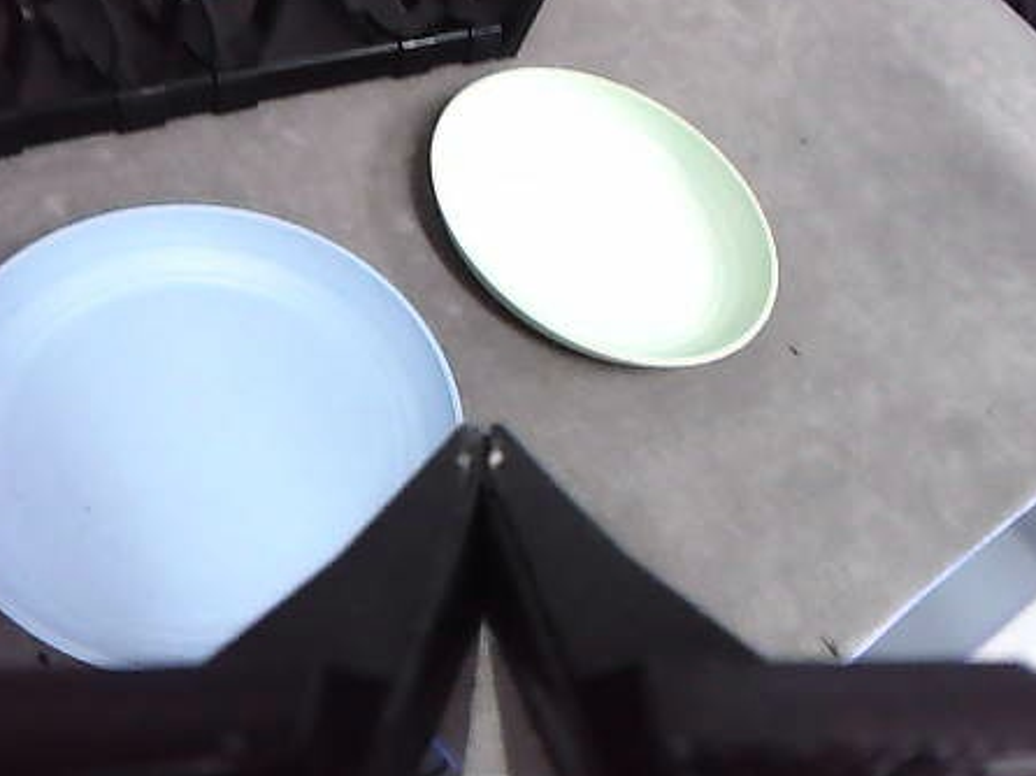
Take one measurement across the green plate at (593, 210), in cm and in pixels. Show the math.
True size: about 19.7 cm
Edge pixels: (445, 114), (760, 324)
Size in the image = sqrt((760 - 445)^2 + (324 - 114)^2) = 379 px
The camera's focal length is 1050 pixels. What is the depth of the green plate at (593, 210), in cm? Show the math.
Distance from the camera = focal length * true size / size in the image = 1050 * 19.7 / 379 = 54.6 cm
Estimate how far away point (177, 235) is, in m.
0.45
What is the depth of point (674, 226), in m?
0.59
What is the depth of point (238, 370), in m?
0.43
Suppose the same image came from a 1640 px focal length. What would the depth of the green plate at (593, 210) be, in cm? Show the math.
Distance from the camera = focal length * true size / size in the image = 1640 * 19.7 / 379 = 85.2 cm
